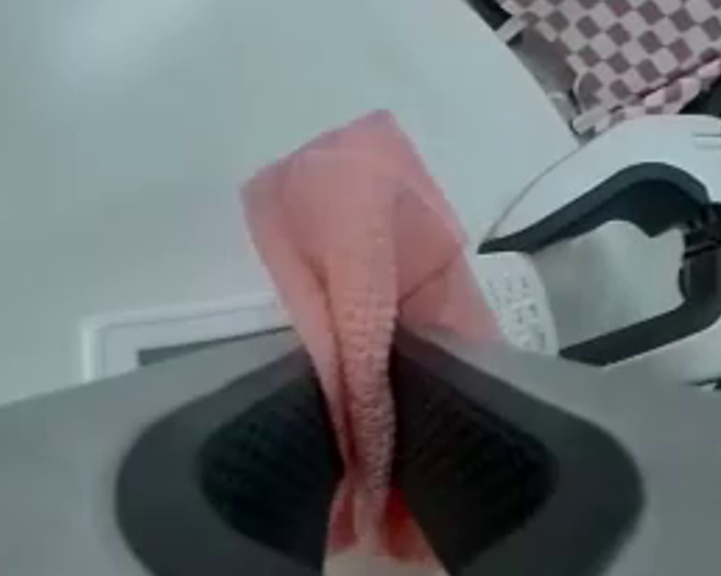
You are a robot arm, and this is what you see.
<question>For this image, determine the depth of pixel (x=577, y=398). Use centimeters. Number only.</question>
<answer>7.3</answer>
<question>Of pixel (x=319, y=34) and pixel (x=54, y=34), which is a longer way from the camera?</question>
<answer>pixel (x=319, y=34)</answer>
<question>How distant is pixel (x=93, y=60) from pixel (x=54, y=34)? Use centimeters. Number only.</question>
<answer>1.8</answer>
<question>How far into the scene is pixel (x=317, y=308), counting from the camera? Use centimeters. Number only.</question>
<answer>10.3</answer>
<question>In this photo, does pixel (x=403, y=331) lie less than 20 cm from the point the shot was taken from?</question>
<answer>Yes.</answer>
<question>Estimate depth: pixel (x=93, y=60). Use centimeters. Number only.</question>
<answer>11.8</answer>
<question>In this picture, how far from the camera is pixel (x=353, y=443)? Use centimeters. Number only.</question>
<answer>11.3</answer>
